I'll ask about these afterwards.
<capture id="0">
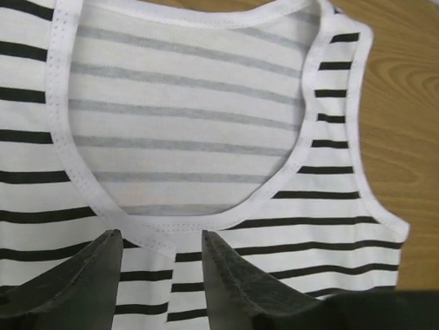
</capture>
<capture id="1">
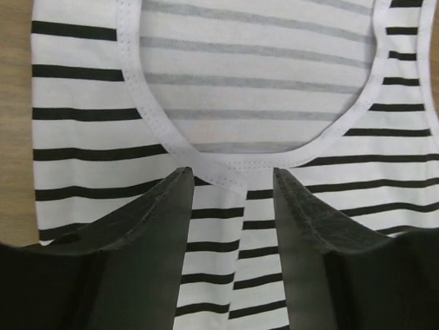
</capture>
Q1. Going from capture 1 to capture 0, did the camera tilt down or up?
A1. up

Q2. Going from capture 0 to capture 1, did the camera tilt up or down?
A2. down

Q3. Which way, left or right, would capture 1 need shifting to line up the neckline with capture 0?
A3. left

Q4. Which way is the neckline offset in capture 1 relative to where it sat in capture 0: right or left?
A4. right

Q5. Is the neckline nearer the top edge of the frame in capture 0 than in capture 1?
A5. no

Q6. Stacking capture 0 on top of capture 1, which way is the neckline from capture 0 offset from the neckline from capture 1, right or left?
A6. left

